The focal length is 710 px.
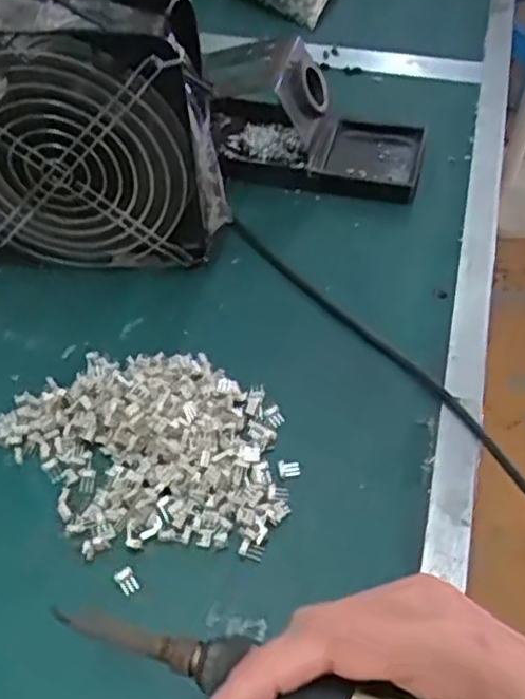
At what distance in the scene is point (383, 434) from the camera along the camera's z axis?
0.359 metres

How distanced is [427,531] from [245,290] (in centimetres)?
17.7

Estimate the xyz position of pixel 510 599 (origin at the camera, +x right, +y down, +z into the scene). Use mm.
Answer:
(349, 351, 999)

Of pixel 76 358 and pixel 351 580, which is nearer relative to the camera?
pixel 351 580

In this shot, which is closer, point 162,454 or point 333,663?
point 333,663

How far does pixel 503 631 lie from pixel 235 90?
0.354 m

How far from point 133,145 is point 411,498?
0.225 metres

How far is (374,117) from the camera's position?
0.518 m

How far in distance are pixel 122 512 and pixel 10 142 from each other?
199mm

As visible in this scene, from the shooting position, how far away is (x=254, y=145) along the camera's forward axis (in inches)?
19.42

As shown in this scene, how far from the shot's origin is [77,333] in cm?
40.9

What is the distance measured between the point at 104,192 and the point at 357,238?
0.529 feet

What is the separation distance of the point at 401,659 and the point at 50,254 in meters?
0.310

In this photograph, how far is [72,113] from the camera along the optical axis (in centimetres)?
35.5

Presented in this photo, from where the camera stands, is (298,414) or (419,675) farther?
(298,414)

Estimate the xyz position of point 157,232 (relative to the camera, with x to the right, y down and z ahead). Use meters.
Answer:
(-0.060, -0.068, 0.411)

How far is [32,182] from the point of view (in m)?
0.391

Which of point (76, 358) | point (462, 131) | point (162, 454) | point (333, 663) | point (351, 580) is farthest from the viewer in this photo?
point (462, 131)

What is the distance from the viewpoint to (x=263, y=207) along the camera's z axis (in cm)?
47.0

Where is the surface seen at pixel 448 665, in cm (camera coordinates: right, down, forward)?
(6.0, 10.1, 22.8)

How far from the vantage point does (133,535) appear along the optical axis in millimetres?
327

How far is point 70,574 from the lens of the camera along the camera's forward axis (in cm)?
31.8

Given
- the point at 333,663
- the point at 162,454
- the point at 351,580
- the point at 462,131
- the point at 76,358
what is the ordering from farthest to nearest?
1. the point at 462,131
2. the point at 76,358
3. the point at 162,454
4. the point at 351,580
5. the point at 333,663
